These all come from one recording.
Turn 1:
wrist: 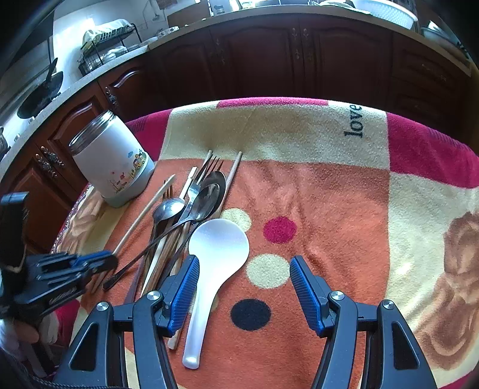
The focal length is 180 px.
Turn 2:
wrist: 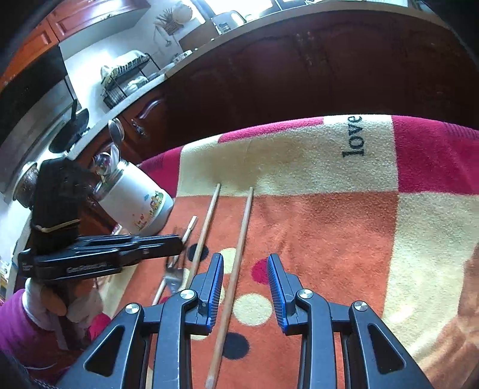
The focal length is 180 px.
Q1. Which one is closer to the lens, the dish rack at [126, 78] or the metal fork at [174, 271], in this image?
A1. The metal fork.

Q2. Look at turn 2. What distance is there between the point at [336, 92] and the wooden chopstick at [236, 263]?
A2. ~843 mm.

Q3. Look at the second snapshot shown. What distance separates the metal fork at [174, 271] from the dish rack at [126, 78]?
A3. ~1591 mm.

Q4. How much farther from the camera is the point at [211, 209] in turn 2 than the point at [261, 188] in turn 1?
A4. 49 mm.

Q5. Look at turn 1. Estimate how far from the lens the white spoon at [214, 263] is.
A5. ~161 mm.

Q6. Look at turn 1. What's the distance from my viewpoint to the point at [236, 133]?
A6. ~240 mm.

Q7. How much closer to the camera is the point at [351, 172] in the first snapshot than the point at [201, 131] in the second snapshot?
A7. 986 mm.

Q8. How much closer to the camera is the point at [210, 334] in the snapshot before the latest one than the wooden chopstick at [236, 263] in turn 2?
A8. 60 mm.

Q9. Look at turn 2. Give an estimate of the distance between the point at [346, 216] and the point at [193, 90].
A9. ~1092 mm.

